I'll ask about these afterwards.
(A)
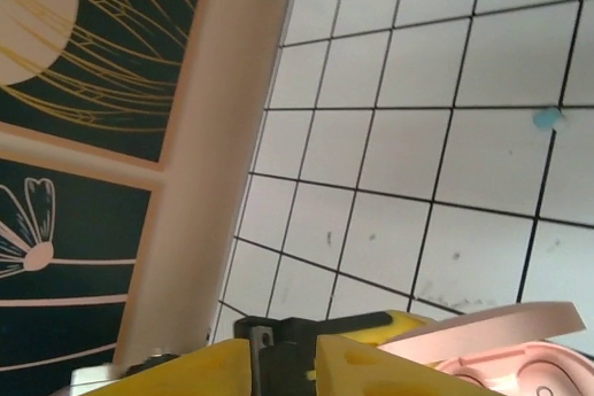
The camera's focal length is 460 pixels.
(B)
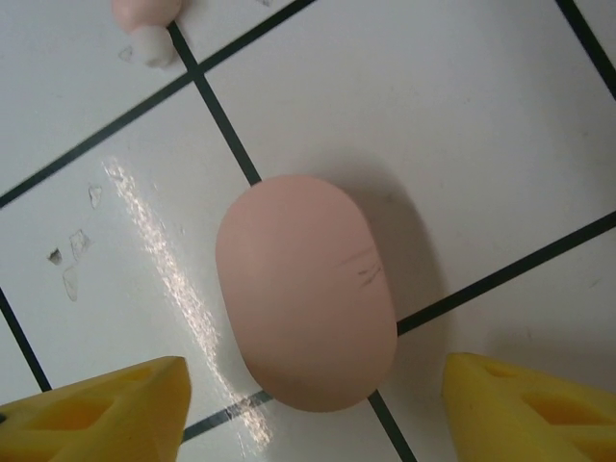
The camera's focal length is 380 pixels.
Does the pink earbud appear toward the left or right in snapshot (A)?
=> right
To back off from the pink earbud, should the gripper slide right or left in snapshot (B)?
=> right
